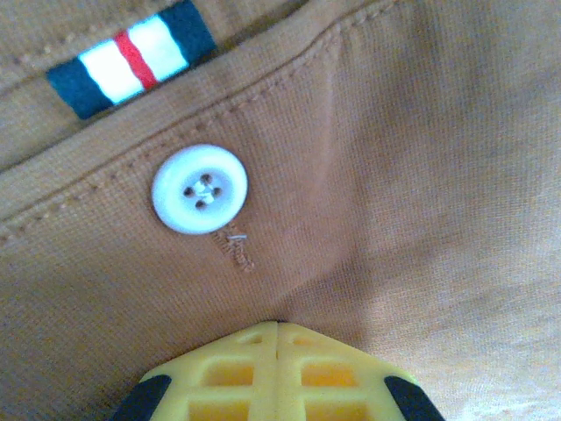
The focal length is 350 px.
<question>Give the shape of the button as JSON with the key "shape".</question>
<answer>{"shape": "round"}</answer>
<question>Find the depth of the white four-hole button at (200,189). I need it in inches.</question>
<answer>The distance between the camera and the white four-hole button at (200,189) comes out to 2.3 inches.</answer>
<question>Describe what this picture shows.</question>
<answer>A close-up of brown fabric with a white button, a stitched seam and a small dark, white and red striped tag, with yellow gripper fingers at the bottom edge.</answer>
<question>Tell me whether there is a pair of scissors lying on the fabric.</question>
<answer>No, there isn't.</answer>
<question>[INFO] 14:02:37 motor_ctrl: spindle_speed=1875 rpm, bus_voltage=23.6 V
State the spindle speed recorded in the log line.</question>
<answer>The recorded spindle speed is 1875 rpm.</answer>
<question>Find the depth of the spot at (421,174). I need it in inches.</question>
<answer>The photo places the spot at (421,174) at a depth of 3.0 inches.</answer>
